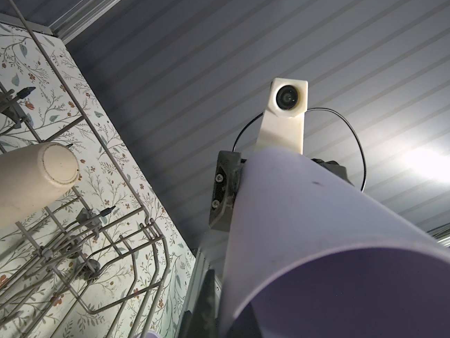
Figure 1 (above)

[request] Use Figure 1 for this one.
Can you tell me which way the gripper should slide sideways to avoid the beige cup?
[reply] right
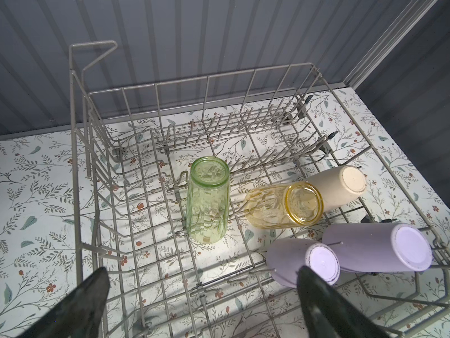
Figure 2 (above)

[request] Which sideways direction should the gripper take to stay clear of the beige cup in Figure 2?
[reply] left
